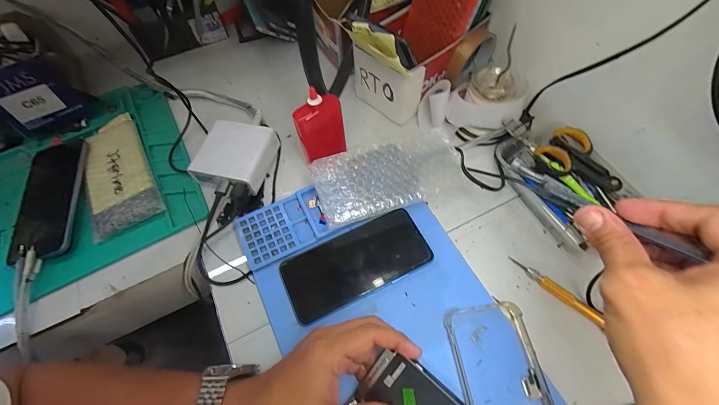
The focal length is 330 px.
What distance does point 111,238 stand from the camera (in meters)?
0.407

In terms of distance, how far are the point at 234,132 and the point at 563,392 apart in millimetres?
472

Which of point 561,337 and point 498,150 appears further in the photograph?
point 498,150

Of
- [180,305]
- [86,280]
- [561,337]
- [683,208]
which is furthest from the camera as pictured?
[180,305]

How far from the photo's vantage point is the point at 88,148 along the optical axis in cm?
46.5

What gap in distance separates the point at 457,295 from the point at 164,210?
0.373 metres

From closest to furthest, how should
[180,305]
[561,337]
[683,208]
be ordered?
1. [683,208]
2. [561,337]
3. [180,305]

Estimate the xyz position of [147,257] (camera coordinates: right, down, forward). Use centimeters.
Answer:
(-25.9, 6.7, 39.8)

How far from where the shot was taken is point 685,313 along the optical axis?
155 mm

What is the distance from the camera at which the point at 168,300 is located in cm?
44.3

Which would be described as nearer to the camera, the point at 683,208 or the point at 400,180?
the point at 683,208

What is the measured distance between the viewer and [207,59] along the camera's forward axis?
23.91 inches

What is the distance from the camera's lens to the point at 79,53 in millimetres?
516

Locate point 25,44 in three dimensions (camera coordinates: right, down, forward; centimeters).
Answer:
(-49.0, -23.2, 47.8)

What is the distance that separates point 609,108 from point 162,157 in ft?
1.870

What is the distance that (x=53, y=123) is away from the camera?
497 mm

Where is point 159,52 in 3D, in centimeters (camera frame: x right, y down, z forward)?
(-37.2, -27.8, 60.8)

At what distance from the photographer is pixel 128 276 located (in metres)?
0.390

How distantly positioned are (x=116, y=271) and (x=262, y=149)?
0.747 ft

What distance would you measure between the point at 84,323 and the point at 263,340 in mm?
233

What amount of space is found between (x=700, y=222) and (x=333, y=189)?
0.290m

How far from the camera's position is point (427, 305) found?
1.152 ft

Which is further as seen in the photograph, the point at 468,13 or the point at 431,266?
the point at 468,13
